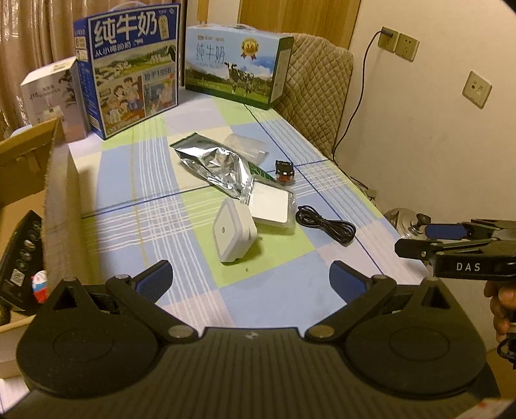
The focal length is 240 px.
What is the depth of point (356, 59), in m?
0.80
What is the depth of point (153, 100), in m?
0.50
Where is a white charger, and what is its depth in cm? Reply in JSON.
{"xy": [235, 231], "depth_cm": 26.8}
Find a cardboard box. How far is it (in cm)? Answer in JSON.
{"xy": [239, 63], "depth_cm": 54.5}
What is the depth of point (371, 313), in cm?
6.8
